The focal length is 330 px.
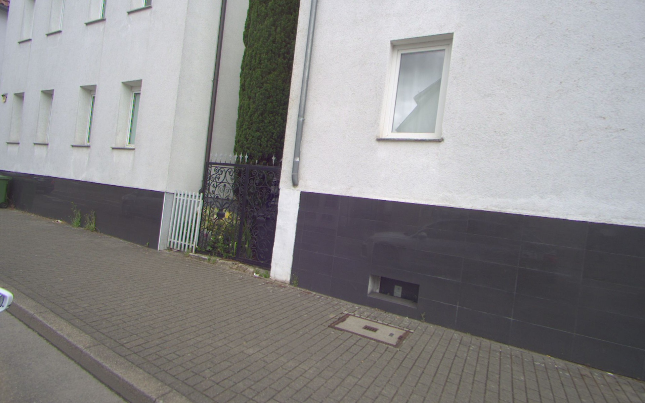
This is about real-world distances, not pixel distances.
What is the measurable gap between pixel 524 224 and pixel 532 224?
9 cm

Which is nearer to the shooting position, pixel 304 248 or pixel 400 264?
pixel 400 264

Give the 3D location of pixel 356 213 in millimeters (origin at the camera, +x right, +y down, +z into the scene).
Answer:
(483, 39, 4865)

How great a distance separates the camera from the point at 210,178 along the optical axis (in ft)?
24.6

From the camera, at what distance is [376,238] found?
4.69 m

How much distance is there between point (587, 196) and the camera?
12.0 ft

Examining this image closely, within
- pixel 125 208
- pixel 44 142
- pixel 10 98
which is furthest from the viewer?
pixel 10 98

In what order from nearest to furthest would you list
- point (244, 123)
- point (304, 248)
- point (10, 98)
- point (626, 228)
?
point (626, 228)
point (304, 248)
point (244, 123)
point (10, 98)

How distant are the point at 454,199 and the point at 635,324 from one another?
215cm

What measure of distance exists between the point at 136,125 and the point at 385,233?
6.76 meters

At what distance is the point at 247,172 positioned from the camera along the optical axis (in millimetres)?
6349

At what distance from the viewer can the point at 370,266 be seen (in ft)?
15.6

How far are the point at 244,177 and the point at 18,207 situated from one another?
8253mm

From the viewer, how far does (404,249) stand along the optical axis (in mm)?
4526

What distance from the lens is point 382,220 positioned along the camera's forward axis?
468 centimetres

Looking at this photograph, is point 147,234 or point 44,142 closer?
point 147,234

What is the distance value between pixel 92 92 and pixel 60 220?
10.9ft

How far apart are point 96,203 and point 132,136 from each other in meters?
1.74

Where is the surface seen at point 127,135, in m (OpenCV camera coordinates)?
(-4.67, -1.72, 7.87)

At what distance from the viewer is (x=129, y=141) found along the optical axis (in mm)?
7839

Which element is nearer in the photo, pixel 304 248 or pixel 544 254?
pixel 544 254

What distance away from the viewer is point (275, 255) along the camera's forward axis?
554 centimetres

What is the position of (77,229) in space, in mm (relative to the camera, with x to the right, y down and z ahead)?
(-5921, 446, 7965)
